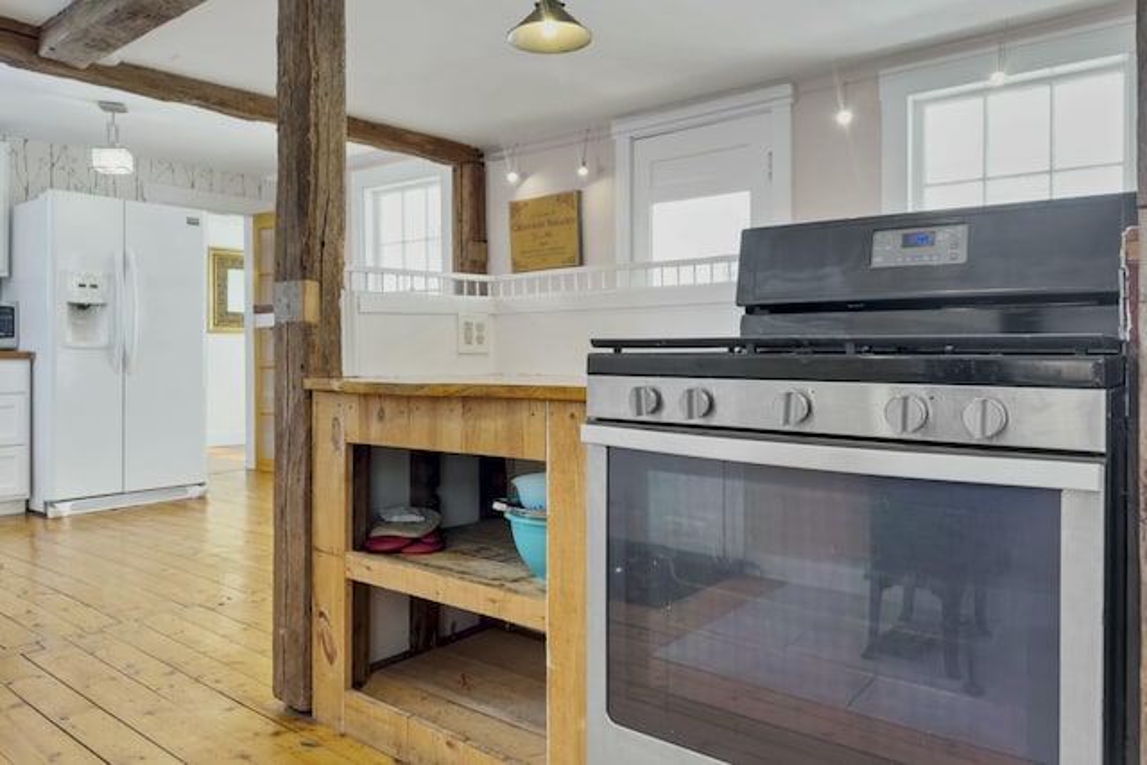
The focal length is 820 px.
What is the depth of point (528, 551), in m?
1.67
